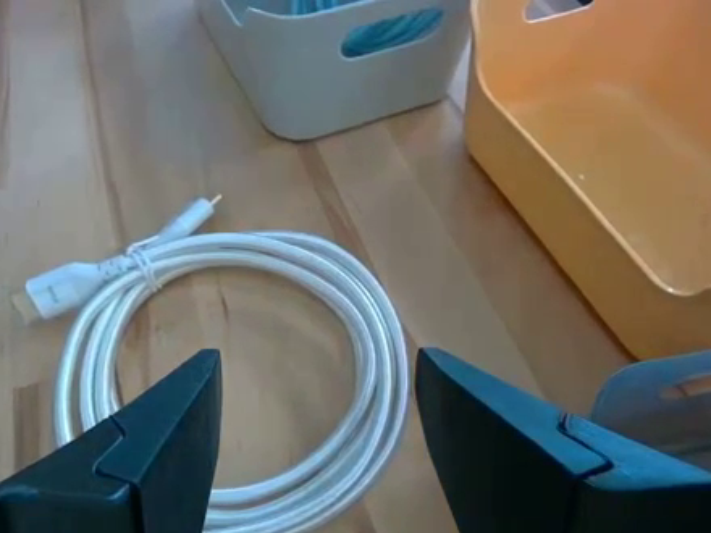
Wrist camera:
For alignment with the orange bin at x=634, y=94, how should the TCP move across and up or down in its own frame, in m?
right 0.201 m; up 0.056 m
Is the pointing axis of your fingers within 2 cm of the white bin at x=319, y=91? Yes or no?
no
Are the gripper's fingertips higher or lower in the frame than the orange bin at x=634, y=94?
lower
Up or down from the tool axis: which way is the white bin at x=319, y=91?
up
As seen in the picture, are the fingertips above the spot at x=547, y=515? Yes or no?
yes
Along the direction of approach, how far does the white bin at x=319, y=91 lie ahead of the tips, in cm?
approx. 20.6 cm
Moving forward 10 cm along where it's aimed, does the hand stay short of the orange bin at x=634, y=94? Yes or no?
yes
